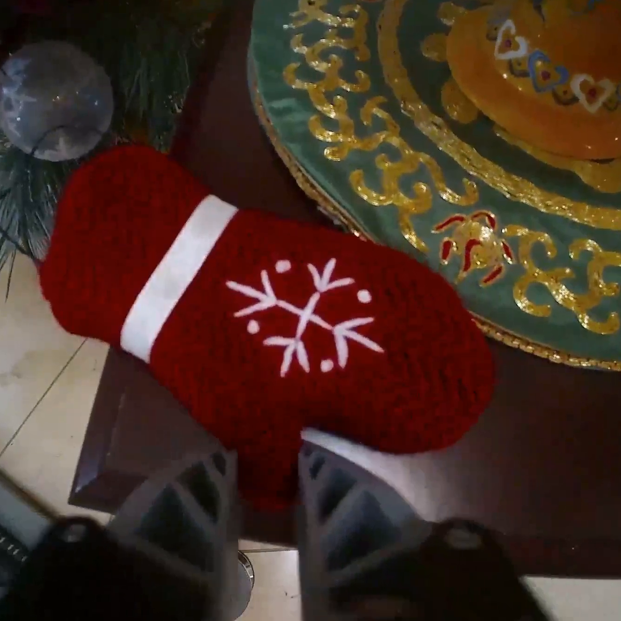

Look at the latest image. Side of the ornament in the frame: left.
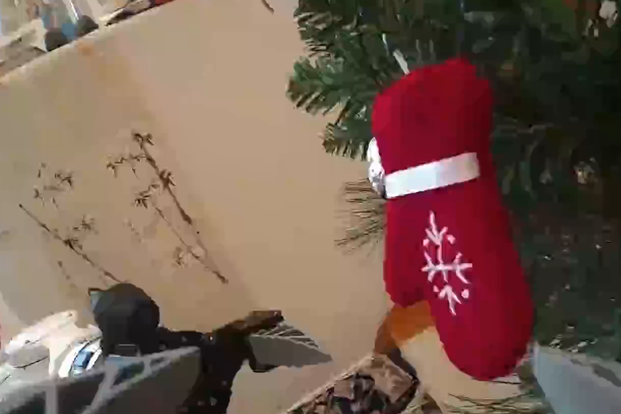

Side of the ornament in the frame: right.
